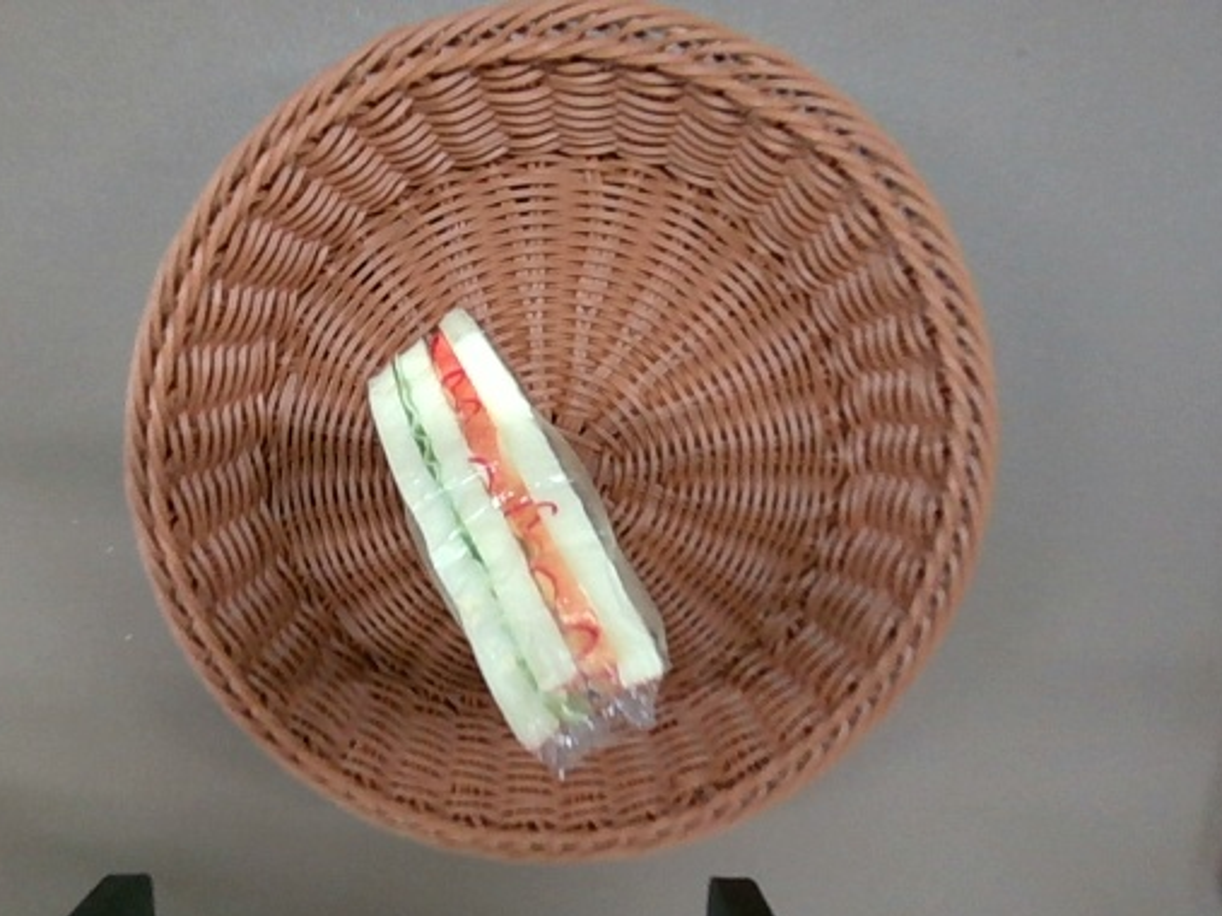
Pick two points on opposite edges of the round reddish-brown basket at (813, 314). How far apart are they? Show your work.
True size ~ 28.9 cm
Edge pixels: (256, 735), (868, 123)
Size in pixels = sqrt((868 - 256)**2 + (735 - 123)**2) = 865 px
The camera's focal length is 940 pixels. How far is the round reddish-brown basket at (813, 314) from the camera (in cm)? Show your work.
Depth = focal length * true size / size in pixels = 940 * 28.9 / 865 = 31.4 cm
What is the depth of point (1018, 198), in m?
0.336
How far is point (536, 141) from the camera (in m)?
0.315
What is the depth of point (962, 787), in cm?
41.3
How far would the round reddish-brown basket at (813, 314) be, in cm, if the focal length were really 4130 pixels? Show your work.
Depth = focal length * true size / size in pixels = 4130 * 28.9 / 865 = 138.0 cm
